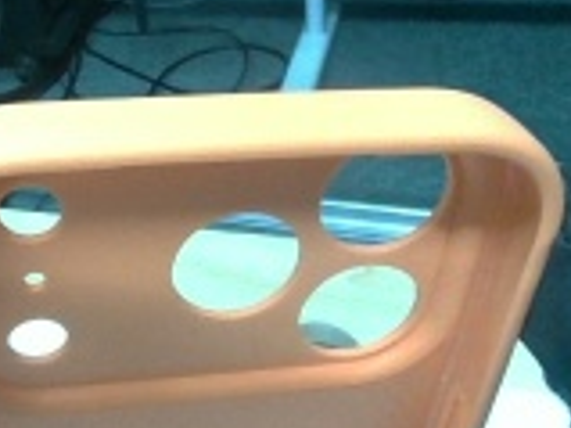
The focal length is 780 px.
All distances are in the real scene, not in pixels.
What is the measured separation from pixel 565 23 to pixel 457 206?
1.809m

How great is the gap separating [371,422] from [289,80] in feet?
5.035

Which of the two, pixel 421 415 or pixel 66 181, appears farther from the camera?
pixel 421 415

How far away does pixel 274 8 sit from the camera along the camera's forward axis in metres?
1.881

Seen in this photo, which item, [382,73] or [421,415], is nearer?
[421,415]

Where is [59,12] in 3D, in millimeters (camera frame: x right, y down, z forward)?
(-514, -459, 1698)

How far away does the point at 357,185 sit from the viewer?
1.448m

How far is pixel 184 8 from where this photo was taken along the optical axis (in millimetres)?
1906

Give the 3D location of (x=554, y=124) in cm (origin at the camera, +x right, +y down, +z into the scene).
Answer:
(47.8, -16.8, 152.8)

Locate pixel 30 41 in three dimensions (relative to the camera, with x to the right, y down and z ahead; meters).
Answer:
(-0.550, -0.373, 1.606)

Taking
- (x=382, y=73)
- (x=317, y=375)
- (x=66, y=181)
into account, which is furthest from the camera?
(x=382, y=73)

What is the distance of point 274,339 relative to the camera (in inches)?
3.86

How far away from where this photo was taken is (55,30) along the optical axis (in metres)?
1.688

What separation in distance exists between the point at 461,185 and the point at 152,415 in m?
0.046

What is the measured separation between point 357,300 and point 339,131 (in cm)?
35.3

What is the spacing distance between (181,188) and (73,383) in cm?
2.9

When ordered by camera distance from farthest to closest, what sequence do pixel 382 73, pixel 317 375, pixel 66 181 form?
1. pixel 382 73
2. pixel 317 375
3. pixel 66 181

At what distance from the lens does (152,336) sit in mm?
93

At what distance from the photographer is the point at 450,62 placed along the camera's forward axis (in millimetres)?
1687

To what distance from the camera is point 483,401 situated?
0.102 meters

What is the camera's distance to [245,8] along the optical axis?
6.200ft

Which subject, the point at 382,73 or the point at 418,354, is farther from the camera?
the point at 382,73

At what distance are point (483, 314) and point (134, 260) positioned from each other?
0.136ft
